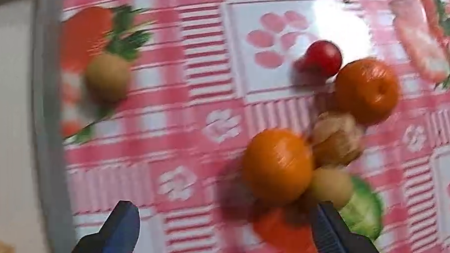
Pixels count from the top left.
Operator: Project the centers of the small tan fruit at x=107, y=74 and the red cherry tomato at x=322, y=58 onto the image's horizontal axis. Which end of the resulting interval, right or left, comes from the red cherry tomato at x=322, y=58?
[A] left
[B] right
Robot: [B] right
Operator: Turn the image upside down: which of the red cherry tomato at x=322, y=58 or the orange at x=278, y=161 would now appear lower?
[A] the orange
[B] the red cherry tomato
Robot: [B] the red cherry tomato
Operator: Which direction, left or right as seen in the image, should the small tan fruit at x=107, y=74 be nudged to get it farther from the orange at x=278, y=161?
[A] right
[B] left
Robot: [B] left
